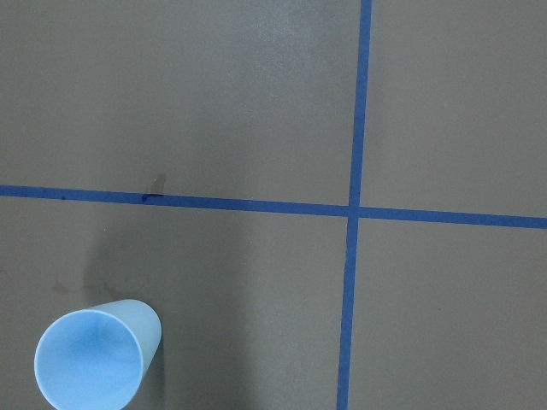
<question>How far from the camera would you say the surface at column 515, row 243 is? Measure in mm.</question>
<answer>Roughly 357 mm from the viewpoint.</answer>
<question>What's the distance to the surface at column 526, row 292 from the camera position? Measure in mm.</question>
<answer>I'd estimate 357 mm.</answer>
<question>I want to know how far the surface at column 197, row 42 is from the camera. Measure in mm.</question>
<answer>Looks like 360 mm.</answer>
<question>depth of the surface at column 251, row 76
Measure in mm.</question>
<answer>About 359 mm.</answer>
<question>How far off is the surface at column 489, row 224 from whoever took this picture? Measure in mm.</question>
<answer>Close to 357 mm.</answer>
<question>What distance is the surface at column 171, row 142 from the camera at? Measure in mm.</question>
<answer>That's 359 mm.</answer>
<question>How far from the camera would you say the surface at column 49, row 289 is? Measure in mm.</question>
<answer>Around 358 mm.</answer>
<question>Kindly provide the distance between the surface at column 49, row 289 and the surface at column 171, row 142. Measure in mm.</question>
<answer>Just about 175 mm.</answer>
